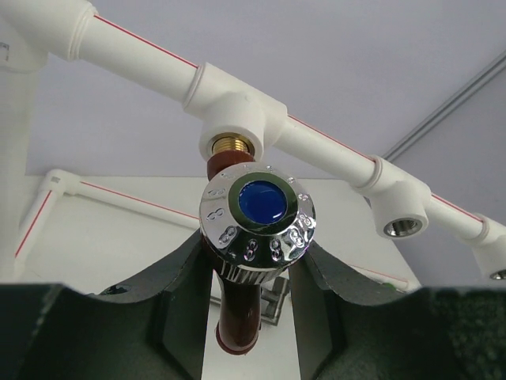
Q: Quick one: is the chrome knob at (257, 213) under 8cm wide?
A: Yes.
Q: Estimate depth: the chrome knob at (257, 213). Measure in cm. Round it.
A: Approximately 10cm.
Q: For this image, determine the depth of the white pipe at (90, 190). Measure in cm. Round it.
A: Depth: 53cm.
